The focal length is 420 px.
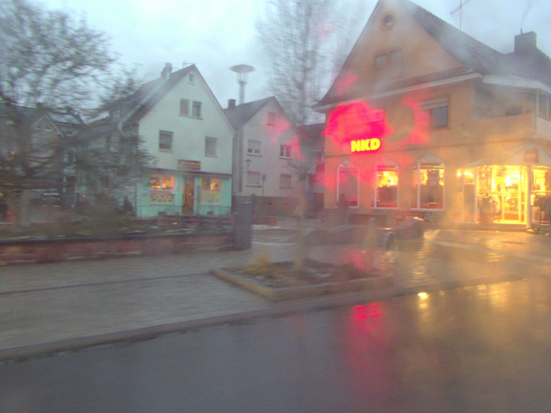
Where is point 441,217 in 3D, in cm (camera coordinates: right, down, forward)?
(832, 52, 2224)

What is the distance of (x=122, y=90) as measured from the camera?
11.0 m

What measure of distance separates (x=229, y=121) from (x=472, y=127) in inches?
711

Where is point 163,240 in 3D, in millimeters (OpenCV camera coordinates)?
(-2645, 783, 9694)

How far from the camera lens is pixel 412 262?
958 centimetres

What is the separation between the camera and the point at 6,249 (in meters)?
7.79

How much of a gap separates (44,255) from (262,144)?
28.9m

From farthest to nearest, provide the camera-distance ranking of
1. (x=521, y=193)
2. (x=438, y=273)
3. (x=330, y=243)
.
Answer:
1. (x=521, y=193)
2. (x=330, y=243)
3. (x=438, y=273)

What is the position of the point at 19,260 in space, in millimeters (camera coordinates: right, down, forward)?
(-5094, 1049, 7931)

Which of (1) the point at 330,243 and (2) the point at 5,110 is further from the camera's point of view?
(1) the point at 330,243

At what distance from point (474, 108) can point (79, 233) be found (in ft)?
64.9

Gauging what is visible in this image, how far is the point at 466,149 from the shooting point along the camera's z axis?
21356 mm

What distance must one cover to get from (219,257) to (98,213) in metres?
2.91

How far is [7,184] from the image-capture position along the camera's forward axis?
9.61 meters

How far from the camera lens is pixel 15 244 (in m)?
7.90

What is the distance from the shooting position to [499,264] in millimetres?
10084

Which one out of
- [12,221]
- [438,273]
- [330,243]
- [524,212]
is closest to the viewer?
[438,273]

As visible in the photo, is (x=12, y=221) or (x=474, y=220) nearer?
(x=12, y=221)

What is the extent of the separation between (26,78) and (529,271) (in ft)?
39.8

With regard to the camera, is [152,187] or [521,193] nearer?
[521,193]

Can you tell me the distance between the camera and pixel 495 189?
2205 cm

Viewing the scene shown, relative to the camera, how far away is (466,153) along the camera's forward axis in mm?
21383

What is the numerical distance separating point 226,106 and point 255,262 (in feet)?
112
